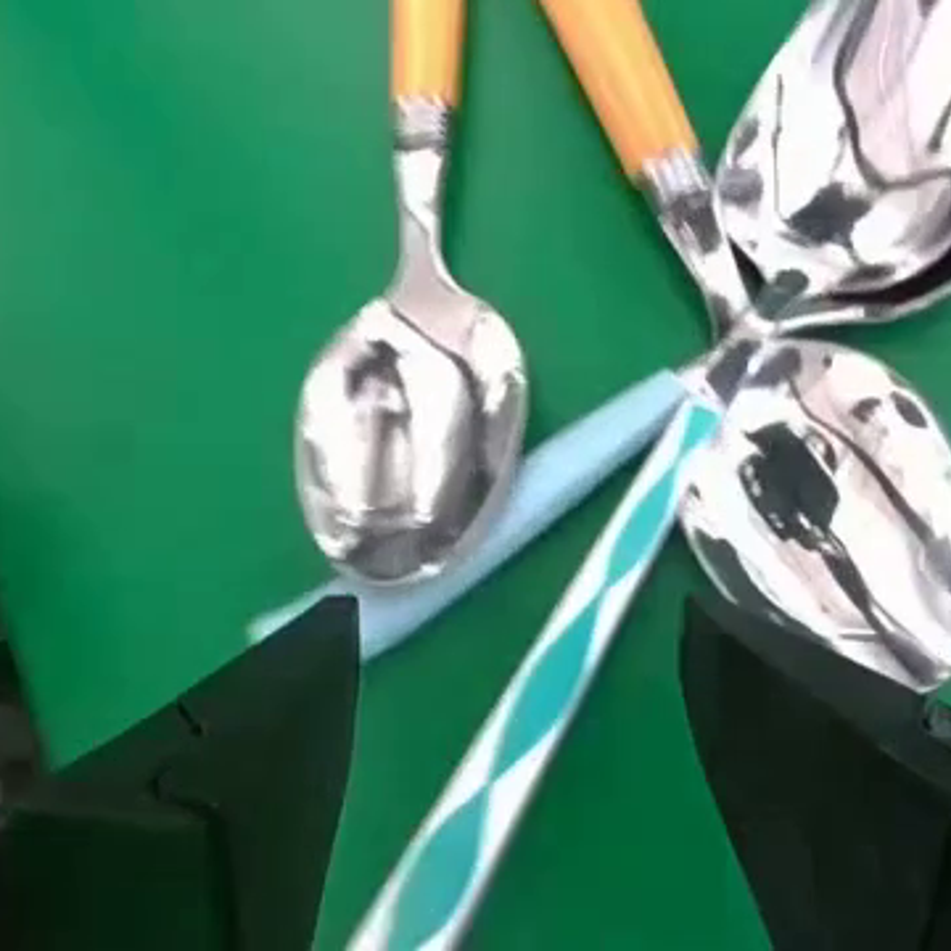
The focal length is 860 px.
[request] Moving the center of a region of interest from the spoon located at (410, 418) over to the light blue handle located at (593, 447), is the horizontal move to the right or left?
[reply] right
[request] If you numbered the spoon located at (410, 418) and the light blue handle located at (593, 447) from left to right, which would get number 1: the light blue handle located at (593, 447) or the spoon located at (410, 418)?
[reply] the spoon
